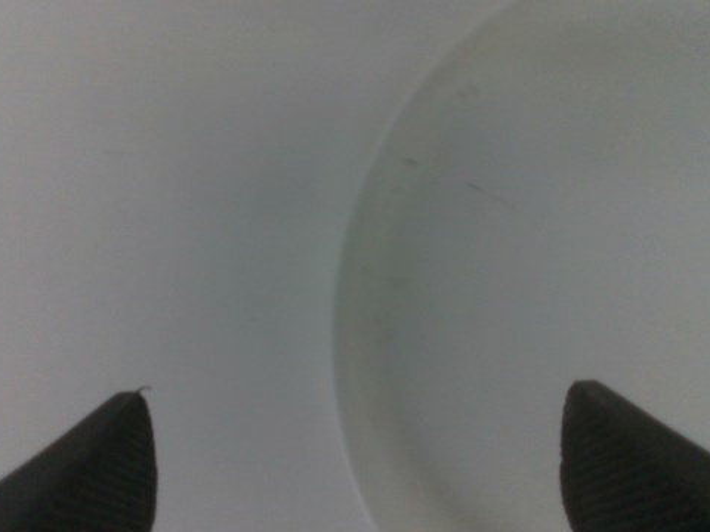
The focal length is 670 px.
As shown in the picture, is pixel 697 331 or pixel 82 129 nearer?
pixel 82 129

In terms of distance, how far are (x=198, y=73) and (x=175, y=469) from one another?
103mm

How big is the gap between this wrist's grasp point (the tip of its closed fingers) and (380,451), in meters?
0.067

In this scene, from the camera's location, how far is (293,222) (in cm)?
17.6

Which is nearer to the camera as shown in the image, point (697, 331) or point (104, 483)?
point (104, 483)

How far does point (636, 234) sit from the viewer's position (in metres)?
0.188

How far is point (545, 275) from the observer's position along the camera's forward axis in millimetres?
185

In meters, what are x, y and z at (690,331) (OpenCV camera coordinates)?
(0.094, 0.019, 0.192)

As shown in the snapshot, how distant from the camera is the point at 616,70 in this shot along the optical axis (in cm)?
18.6

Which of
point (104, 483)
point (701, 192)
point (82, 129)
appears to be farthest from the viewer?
point (701, 192)

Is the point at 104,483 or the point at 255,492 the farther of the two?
the point at 255,492

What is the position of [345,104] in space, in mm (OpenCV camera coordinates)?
(-3, -43, 176)

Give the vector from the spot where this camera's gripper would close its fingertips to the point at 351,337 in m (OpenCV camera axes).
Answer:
(-0.002, -0.010, 0.061)

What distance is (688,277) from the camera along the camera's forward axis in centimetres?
19.1

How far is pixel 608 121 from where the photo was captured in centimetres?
18.6

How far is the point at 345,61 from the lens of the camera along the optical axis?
176 millimetres

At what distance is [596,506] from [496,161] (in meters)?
0.102

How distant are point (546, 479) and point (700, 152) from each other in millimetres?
101

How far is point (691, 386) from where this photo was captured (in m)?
0.193

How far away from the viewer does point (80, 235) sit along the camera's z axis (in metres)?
0.169

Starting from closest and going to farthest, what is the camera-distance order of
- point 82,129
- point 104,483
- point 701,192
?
point 104,483 → point 82,129 → point 701,192

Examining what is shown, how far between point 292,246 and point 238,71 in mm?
47

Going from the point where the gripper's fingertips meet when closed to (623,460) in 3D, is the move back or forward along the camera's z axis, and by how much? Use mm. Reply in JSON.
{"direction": "back", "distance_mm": 23}

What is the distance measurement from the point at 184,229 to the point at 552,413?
0.112 meters

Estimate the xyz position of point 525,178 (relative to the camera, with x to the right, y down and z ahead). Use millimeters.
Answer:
(46, -24, 183)

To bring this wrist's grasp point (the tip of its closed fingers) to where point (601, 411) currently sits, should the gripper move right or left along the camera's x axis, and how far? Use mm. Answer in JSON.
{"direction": "right", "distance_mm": 36}

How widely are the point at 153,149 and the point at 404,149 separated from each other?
0.065 meters
